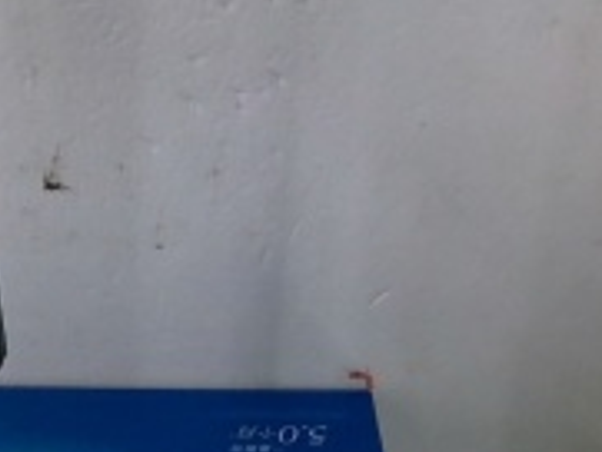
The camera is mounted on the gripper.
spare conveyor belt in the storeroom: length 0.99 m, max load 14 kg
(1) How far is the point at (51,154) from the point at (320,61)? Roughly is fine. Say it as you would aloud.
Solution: ninety-six millimetres
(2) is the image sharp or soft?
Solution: Soft and a bit blurry
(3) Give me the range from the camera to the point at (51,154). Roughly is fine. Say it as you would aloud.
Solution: two hundred forty millimetres
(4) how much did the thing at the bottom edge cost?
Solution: Can't tell from a photo
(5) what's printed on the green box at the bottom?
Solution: It's blue, not green; upside-down "5.0" is readable
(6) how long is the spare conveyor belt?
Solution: The spare conveyor belt is 0.99 m long.
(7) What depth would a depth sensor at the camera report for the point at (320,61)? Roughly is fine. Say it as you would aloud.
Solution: two hundred thirty-five millimetres
